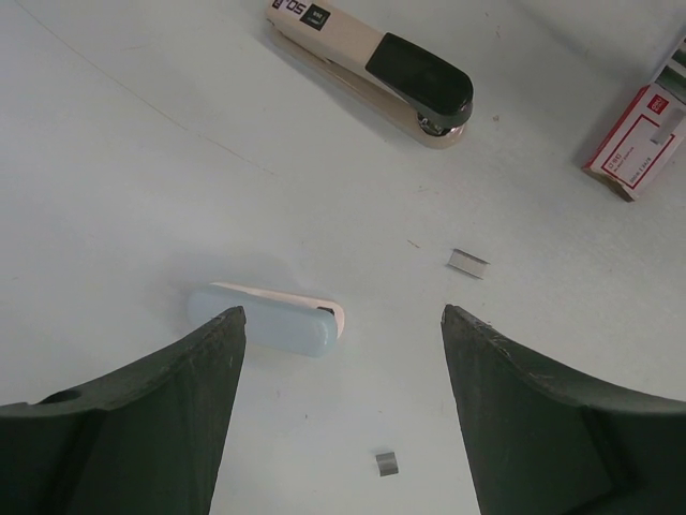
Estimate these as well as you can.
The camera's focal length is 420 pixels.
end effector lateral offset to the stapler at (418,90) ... 4.3 centimetres right
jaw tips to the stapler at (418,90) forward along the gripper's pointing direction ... 14.5 centimetres
